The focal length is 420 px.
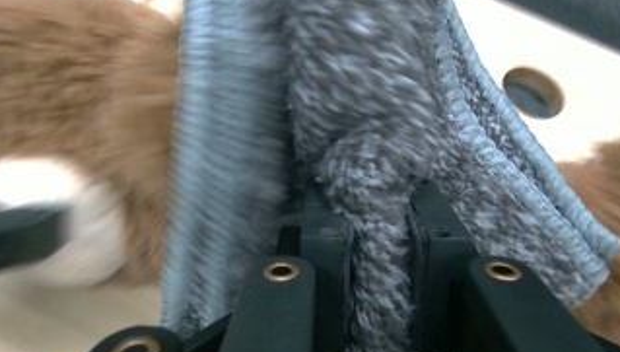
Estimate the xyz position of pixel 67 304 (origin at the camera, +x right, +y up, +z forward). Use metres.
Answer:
(-0.124, -0.066, 0.220)

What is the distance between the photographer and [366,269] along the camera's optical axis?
83 millimetres

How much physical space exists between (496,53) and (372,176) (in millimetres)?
279

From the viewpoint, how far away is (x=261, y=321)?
0.200 ft

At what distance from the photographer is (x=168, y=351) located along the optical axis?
0.06 m

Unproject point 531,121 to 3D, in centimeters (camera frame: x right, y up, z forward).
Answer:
(15.6, 3.8, 29.0)

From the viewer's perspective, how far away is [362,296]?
82 mm

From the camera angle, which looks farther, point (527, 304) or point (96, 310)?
point (96, 310)

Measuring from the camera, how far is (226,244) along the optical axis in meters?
0.10

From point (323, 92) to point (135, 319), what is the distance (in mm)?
184

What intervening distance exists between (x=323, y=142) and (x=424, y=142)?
22mm

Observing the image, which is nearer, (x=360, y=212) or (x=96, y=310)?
(x=360, y=212)

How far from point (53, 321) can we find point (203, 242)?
161 mm

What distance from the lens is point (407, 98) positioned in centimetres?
9.0

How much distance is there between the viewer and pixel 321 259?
0.08 metres

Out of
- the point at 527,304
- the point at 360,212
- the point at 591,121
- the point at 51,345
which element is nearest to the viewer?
the point at 527,304

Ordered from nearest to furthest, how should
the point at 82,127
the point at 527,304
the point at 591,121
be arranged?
the point at 527,304
the point at 82,127
the point at 591,121

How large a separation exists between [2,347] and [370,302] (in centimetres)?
21.3

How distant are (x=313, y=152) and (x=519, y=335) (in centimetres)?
5.4

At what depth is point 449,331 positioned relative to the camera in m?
0.08

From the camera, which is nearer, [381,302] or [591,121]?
[381,302]

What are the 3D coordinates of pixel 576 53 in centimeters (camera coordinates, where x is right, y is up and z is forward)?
(21.1, 9.7, 32.2)

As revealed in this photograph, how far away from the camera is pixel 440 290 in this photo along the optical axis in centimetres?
7.7
